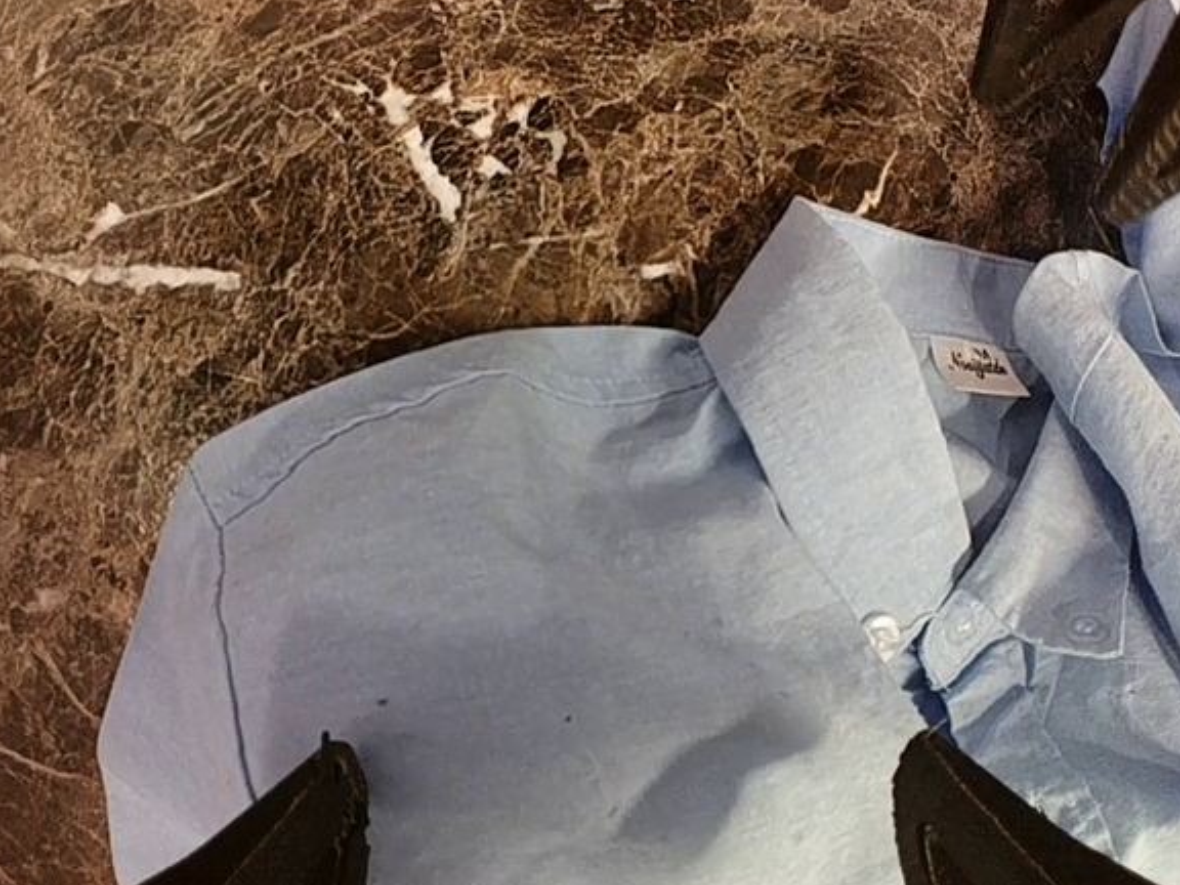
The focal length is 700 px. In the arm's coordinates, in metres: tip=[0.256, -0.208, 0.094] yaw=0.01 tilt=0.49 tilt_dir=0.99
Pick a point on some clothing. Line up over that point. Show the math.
Clothing: pixel (627, 597)
Where the gripper would land: (622, 761)
Gap right in the image ~ 0.007 m
Gap up in the image ~ 0.022 m
Image right, in the arm's axes = (cos(yaw), sin(yaw)) = (cos(0.01), sin(0.01)) = (1.000, 0.010)
Image up, in the arm's axes = (-sin(yaw), cos(yaw)) = (-0.010, 1.000)
Move = gap right * image right + gap up * image up = 0.007 * (1.000, 0.010) + 0.022 * (-0.010, 1.000) = (0.007, 0.022) m
Target = tip + move = (0.256, -0.208) + (0.007, 0.022) = (0.263, -0.186) m
Length of the move = sqrt(0.007**2 + 0.022**2) = 0.023 m
Lined up before moving (within 0.02 m)? 0.023 >= 0.02, so no
